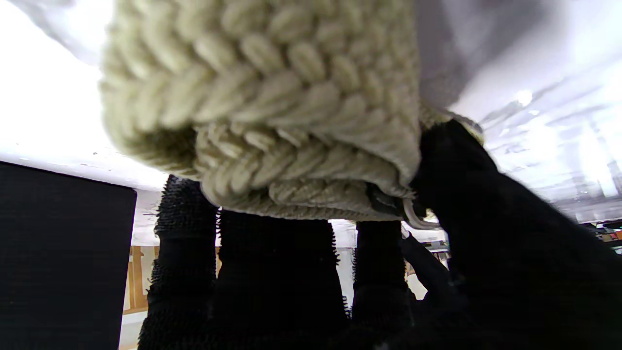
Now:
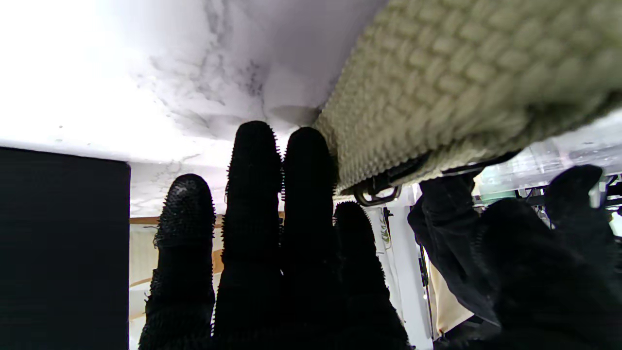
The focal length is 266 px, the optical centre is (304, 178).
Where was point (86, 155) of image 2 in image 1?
[98, 179]
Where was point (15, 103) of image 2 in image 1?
[66, 130]
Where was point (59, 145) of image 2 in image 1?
[79, 168]
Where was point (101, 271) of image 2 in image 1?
[96, 295]
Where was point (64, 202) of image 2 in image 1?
[71, 223]
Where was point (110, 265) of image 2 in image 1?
[105, 290]
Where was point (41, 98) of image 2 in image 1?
[93, 128]
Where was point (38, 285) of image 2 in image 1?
[34, 306]
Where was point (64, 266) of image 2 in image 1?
[62, 288]
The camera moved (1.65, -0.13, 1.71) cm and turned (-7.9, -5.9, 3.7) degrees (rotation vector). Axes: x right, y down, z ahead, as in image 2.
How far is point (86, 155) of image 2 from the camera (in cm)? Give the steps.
In image 1: (98, 179)
Lens distortion: small
Corrected for the turn = (98, 179) rotated by (7.9, 5.9, -3.7) degrees = (137, 155)
Disparity in x = 137 - 86 = 51 px
Pixels from centre = 137 - 304 = -167 px
Depth = (focal length * move right - pixels from centre * move ahead) / disparity = (266 * 1.65 - (-167) * 1.71) / 51 = (438.9 - (-285.57)) / 51 = 724.47 / 51 = 14.2 cm
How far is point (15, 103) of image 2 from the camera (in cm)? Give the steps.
In image 1: (66, 130)
Lens distortion: too large to triangulate
Depth: about 8.6 cm
